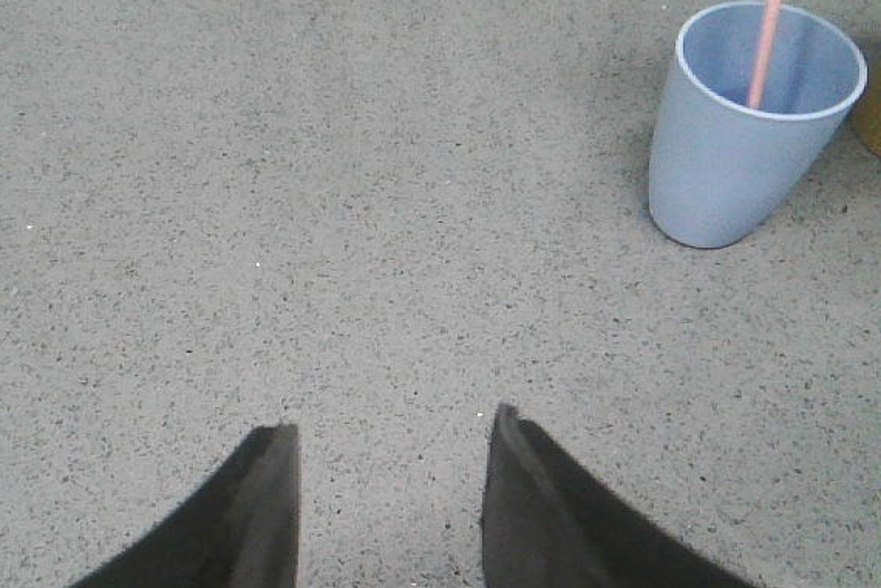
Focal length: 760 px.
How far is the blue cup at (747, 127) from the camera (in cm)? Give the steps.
True size ≈ 7.5 cm
Endpoints: (669, 73), (806, 168)
Apparent size = √((806 − 669)² + (168 − 73)²) = 167 px
Depth = focal length × true size ÷ apparent size = 760 × 7.5 ÷ 167 = 34.1 cm
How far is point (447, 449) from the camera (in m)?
0.349
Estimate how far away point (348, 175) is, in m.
0.447
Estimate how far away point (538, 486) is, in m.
0.095
